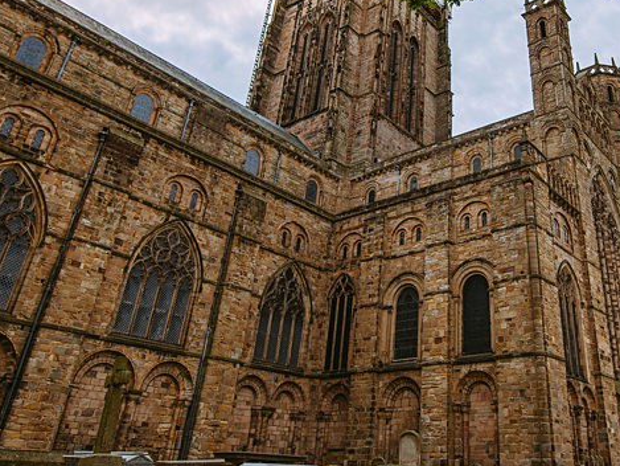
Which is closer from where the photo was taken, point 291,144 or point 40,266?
point 40,266

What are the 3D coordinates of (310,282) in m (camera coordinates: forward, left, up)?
(23.20, -0.37, -1.79)

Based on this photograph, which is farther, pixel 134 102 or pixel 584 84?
pixel 584 84

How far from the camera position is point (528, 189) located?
18356mm

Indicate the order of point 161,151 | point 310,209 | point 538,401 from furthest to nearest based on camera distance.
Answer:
point 310,209
point 161,151
point 538,401

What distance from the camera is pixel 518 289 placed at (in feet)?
58.5

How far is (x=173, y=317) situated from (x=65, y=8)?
487 inches

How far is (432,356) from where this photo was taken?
19.3 meters

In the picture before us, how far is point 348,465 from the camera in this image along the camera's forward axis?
20.2m

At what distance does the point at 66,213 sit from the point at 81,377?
436cm

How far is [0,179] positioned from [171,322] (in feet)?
20.5

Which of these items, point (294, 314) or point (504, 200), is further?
point (294, 314)

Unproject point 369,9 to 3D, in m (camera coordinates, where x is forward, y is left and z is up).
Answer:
(30.79, -3.65, 13.26)

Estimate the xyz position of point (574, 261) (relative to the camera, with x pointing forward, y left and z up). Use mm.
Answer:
(20169, -10456, -1163)

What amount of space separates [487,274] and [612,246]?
9.23 meters

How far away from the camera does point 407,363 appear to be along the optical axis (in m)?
20.0

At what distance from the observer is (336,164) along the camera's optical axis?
1048 inches

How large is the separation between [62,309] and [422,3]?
13.2 metres

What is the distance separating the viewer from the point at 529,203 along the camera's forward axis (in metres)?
18.2

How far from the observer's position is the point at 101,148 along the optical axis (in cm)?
1819

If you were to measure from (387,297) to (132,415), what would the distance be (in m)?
8.91

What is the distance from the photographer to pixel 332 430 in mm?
21483

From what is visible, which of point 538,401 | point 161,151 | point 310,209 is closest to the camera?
point 538,401
